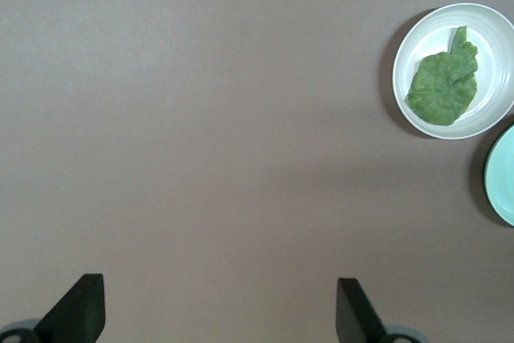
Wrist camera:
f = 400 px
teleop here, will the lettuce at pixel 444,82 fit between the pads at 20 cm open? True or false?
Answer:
True
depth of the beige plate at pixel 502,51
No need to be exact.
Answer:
It's about 58 cm away.
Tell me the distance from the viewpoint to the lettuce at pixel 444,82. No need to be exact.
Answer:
I'd say 59 cm.
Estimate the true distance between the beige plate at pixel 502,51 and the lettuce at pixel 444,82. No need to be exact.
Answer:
I get 10 cm.
